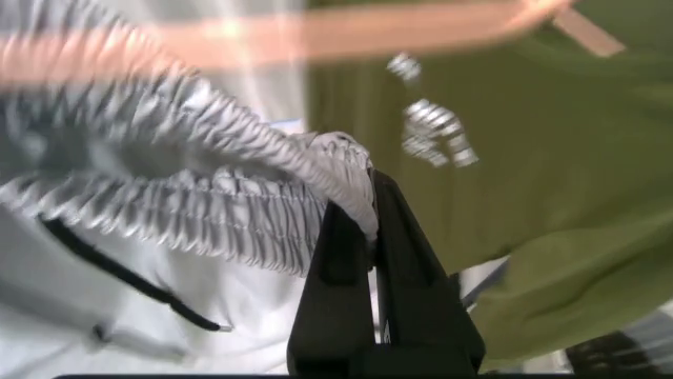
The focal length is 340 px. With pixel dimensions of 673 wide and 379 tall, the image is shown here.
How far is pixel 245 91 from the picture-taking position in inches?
48.36

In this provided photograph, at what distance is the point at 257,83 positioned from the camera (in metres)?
1.20
